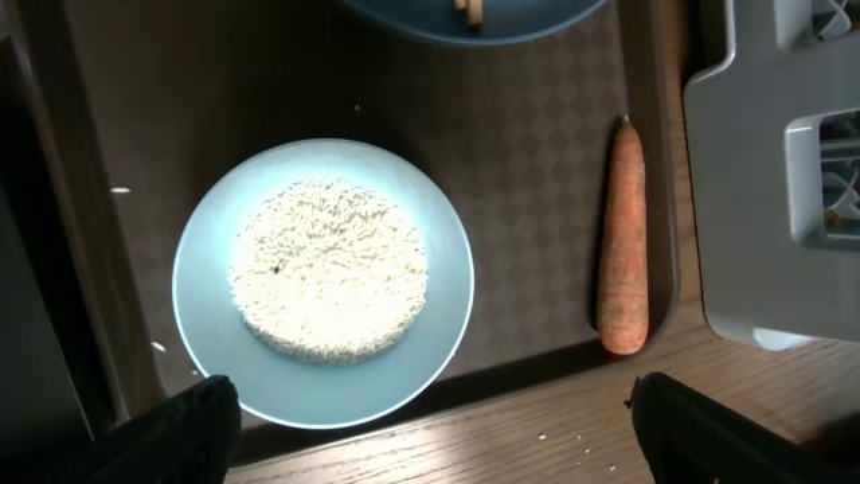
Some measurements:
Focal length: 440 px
To push the orange carrot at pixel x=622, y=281 aside, should the gripper travel along the left or right part of the frame? right
In a list sorted by increasing x-coordinate, would an object exactly at the image centre come after or before the orange carrot? before
